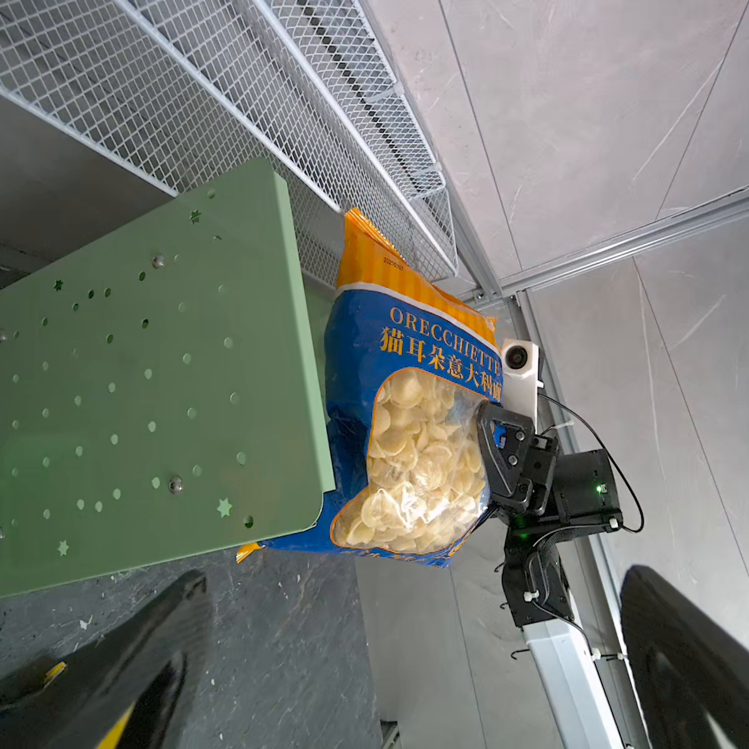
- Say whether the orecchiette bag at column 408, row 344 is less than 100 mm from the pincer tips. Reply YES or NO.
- NO.
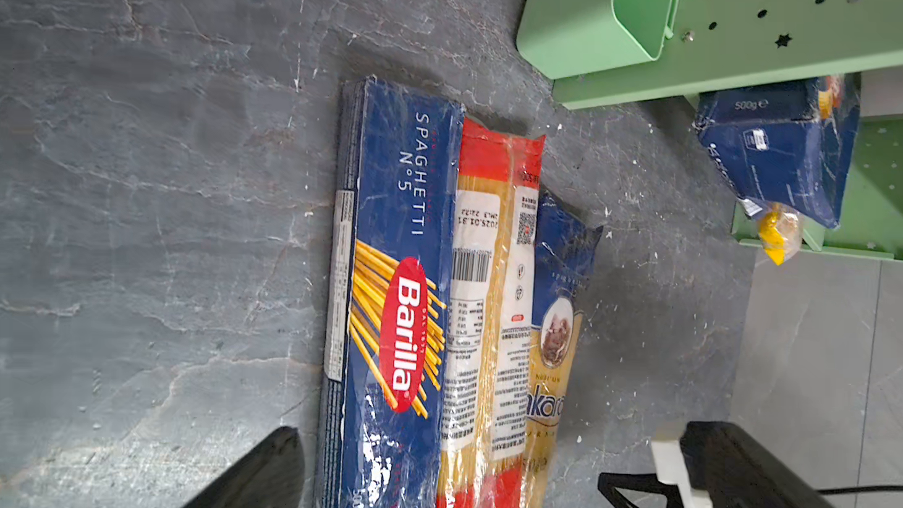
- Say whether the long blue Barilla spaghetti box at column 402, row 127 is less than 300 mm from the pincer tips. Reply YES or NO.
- YES.
